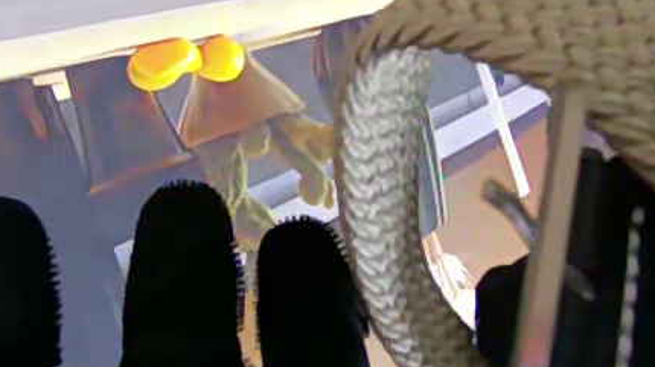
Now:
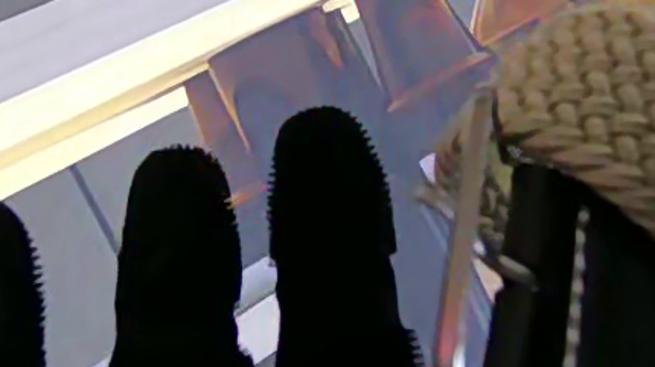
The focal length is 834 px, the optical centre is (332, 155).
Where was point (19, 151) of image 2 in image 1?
out of view
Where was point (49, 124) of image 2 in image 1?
out of view
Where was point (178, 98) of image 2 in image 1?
out of view
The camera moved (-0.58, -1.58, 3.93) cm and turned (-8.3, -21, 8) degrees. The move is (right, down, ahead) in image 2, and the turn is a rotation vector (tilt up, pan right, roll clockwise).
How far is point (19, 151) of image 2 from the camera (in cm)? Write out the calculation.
Match in image 1: out of view, so can't triangulate
Depth by eye ≈ 35.0 cm
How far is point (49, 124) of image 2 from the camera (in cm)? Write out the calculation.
Match in image 1: out of view, so can't triangulate
Depth by eye ≈ 35.6 cm
